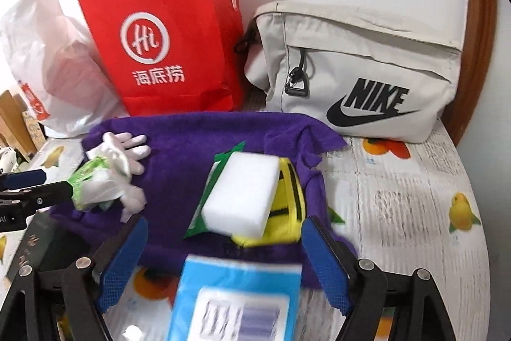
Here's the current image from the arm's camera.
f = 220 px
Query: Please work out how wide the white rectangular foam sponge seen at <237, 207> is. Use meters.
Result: 0.054 m
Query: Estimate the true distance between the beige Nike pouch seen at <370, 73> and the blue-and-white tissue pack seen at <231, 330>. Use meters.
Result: 0.300 m
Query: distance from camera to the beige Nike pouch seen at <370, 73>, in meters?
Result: 0.221 m
